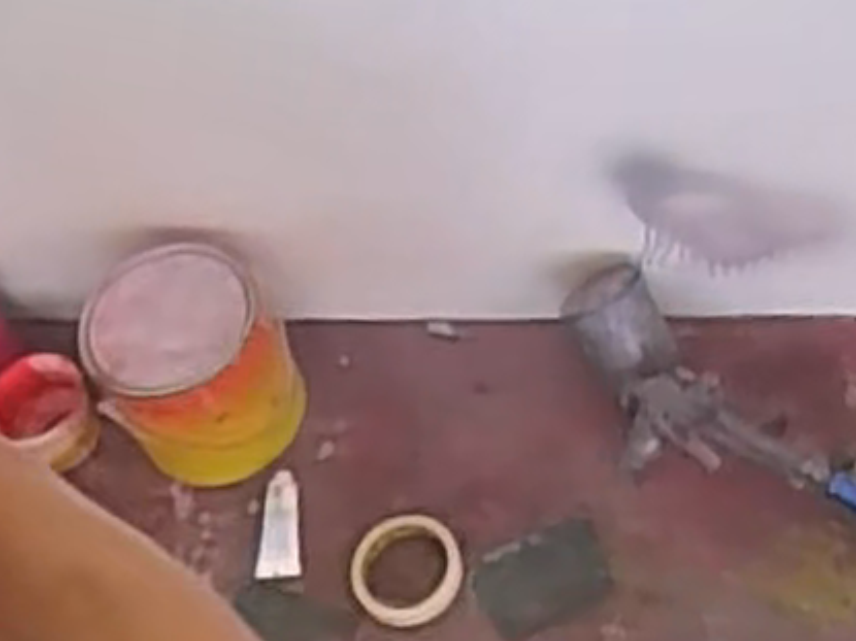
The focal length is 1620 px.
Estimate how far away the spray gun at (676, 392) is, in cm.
140.9
